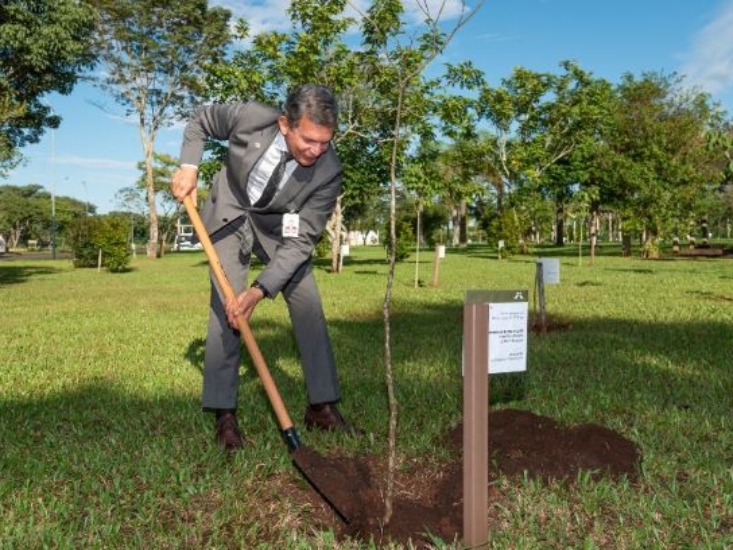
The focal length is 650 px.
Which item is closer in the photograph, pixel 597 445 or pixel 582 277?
pixel 597 445

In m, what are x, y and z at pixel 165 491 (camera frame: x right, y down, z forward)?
(-0.94, 1.02, 3.07)

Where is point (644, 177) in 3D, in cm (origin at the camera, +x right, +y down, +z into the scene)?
(1325, -465, 3069)

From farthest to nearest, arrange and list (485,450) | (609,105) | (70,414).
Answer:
1. (609,105)
2. (70,414)
3. (485,450)

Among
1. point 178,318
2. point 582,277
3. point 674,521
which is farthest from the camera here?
point 582,277

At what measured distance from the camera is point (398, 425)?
13.0ft

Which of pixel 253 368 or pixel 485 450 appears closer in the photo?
pixel 485 450

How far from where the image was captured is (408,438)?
12.0 ft

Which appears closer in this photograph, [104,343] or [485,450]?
[485,450]

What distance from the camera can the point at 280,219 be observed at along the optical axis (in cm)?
372

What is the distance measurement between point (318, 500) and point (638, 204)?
31211 millimetres

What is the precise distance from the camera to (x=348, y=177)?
890 inches

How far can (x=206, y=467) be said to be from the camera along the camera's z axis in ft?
11.1

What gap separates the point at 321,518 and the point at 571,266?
72.1 feet

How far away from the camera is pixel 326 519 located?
278cm

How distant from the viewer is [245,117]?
362 centimetres

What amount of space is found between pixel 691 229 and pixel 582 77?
33.6 ft

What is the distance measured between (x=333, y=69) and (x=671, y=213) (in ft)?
64.2

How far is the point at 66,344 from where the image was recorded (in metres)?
7.60

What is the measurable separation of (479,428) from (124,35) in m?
37.0

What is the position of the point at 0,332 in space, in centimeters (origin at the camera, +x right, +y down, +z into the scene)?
(-479, 75, 863)

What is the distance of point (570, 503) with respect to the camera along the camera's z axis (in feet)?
9.45

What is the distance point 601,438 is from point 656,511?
2.31 feet
